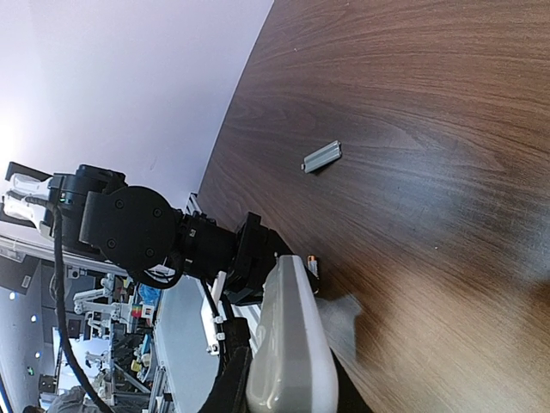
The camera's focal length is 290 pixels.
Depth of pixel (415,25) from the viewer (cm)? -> The camera is 26.3cm from pixel (415,25).
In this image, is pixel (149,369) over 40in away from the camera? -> Yes
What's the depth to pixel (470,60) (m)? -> 0.203m, roughly.
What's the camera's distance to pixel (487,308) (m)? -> Pixel (487,308) sits about 0.159m away.
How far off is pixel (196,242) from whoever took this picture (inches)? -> Approximately 9.9in.
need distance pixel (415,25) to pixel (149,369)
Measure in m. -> Best guess: 2.121m.
